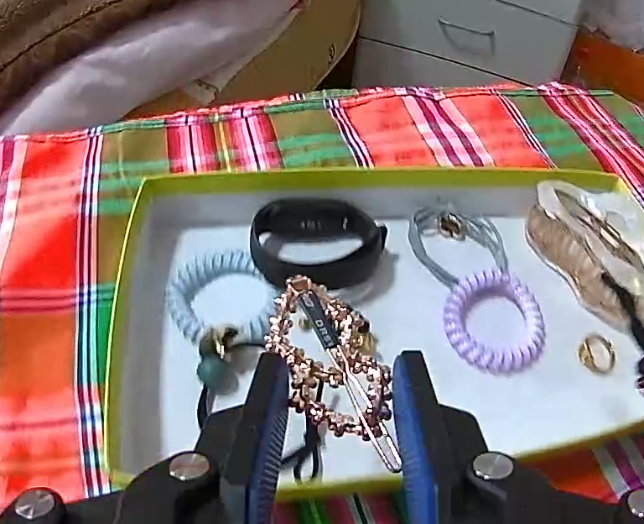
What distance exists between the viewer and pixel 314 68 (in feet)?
2.685

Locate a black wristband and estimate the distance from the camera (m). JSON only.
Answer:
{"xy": [317, 241], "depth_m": 0.255}

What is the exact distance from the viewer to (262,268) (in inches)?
9.00

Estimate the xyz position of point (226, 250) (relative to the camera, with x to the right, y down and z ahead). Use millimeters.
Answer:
(-46, -5, 247)

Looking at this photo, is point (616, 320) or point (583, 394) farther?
point (616, 320)

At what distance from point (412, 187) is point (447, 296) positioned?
61 mm

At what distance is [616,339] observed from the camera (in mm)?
238

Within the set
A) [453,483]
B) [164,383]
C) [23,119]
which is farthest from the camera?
[23,119]

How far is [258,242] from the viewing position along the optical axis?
0.229 m

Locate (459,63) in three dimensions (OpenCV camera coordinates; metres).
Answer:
(0.248, -0.357, 0.861)

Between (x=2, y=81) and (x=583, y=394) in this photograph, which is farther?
(x=2, y=81)

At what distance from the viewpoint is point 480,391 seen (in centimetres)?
21.5

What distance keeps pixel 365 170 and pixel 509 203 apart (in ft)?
0.296

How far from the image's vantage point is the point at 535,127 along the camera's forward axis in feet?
1.142

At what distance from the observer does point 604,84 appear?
97.7 cm

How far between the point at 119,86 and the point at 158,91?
58 millimetres

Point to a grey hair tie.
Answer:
[453,227]

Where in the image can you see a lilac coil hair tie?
[493,321]

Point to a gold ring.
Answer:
[595, 354]

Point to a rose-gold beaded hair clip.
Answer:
(325, 358)

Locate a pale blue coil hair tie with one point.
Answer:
(212, 291)

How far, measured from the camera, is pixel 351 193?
26.4 cm

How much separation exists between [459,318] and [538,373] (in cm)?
4.7
